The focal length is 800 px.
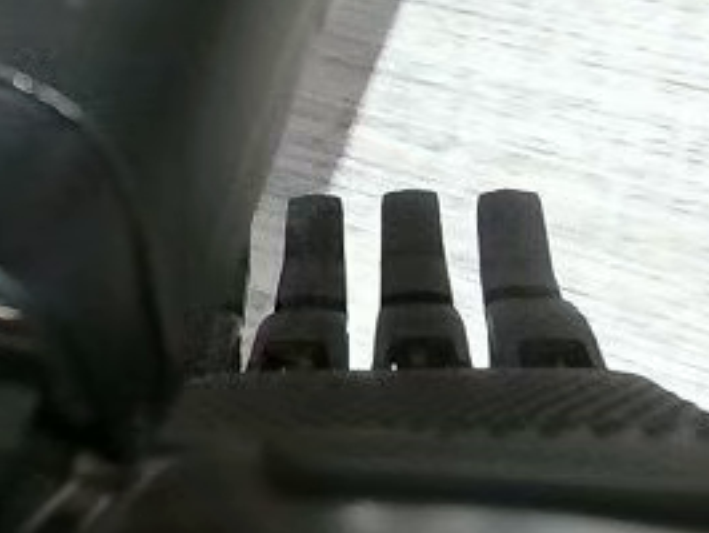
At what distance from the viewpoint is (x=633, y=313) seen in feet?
2.042

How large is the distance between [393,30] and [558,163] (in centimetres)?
16.9

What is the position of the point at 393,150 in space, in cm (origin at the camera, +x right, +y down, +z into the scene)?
(3.2, -9.5, 64.8)

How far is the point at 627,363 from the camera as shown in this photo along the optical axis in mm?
626

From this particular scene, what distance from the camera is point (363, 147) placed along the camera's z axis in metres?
0.652

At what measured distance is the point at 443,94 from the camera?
637mm

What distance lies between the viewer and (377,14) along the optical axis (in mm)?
644

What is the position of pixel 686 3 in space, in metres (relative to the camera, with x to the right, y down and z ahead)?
(0.246, -0.197, 0.601)

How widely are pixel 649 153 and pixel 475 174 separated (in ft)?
0.413

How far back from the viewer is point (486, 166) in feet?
2.084

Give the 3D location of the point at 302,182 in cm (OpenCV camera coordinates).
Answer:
(-4.3, -7.1, 66.5)

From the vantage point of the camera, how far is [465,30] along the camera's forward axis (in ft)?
2.072

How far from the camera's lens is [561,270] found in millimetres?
629

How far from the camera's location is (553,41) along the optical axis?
0.620 meters
